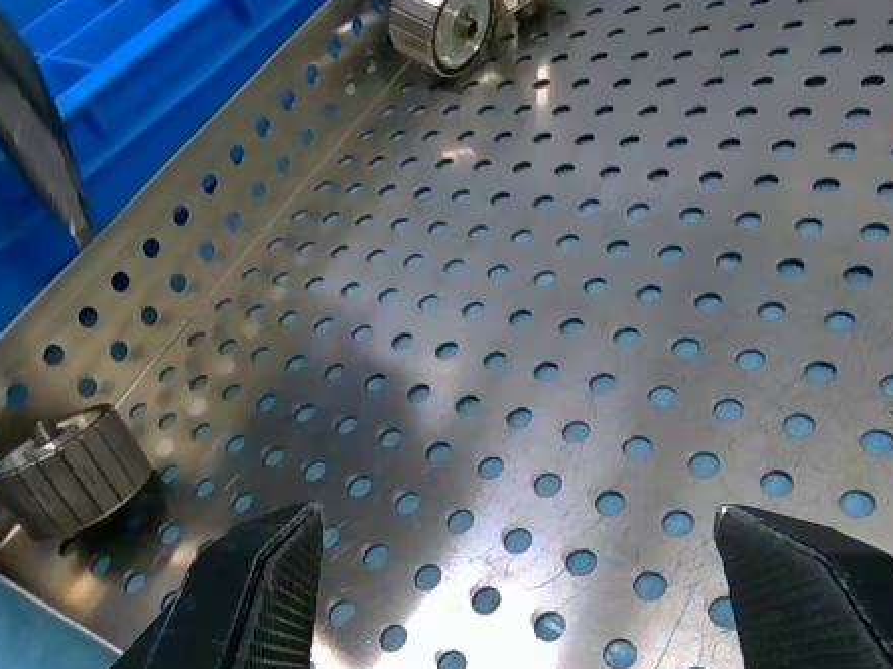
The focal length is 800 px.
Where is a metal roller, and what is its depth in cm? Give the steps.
Position in the image: (81, 466)
Opposite edges: (10, 512), (128, 431)
Size in the image = √((128 - 10)² + (512 - 431)²) = 143 px
True size ≈ 3.5 cm
Depth = focal length · true size / size in the image = 800 · 3.5 / 143 = 19.6 cm
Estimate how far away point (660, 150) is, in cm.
23.7
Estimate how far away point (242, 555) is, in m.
0.09
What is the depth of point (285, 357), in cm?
23.5
